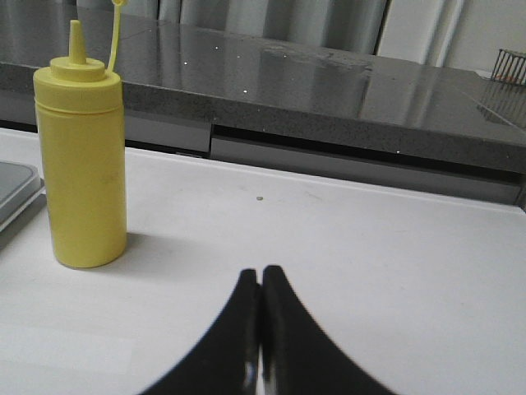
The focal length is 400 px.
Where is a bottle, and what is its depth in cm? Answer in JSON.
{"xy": [77, 94], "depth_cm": 28.6}
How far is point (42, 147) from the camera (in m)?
0.311
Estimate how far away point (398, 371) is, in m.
0.309
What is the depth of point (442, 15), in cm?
102.8
